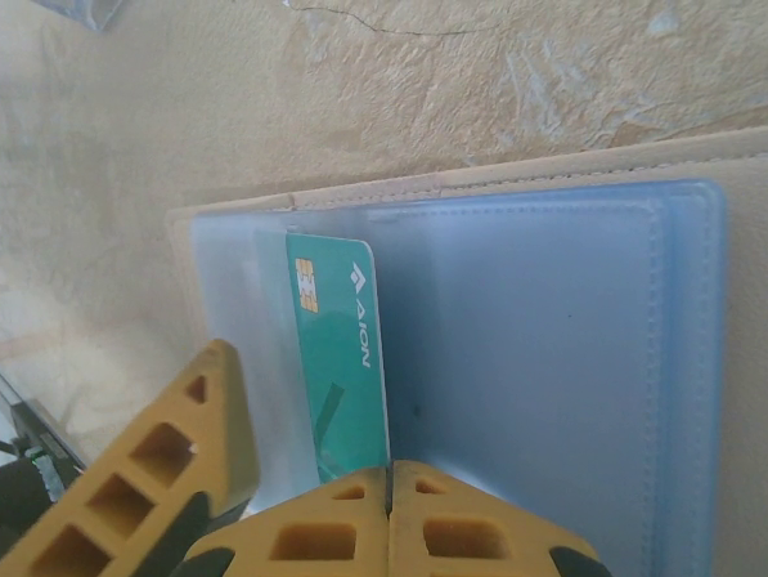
1. Looking at the wrist feed, should the fingers be moved up or down to point at the card @ (x=338, y=372)?
up
2. How far apart are the jaw tips and the holder @ (x=561, y=321)?
about 4.3cm
3. Is the card @ (x=338, y=372) rightward of where the gripper currently is? Write 1 for yes and 0 for no.
0
4. how far forward must the claw go to be level with the card @ (x=338, y=372)
about 1.8cm
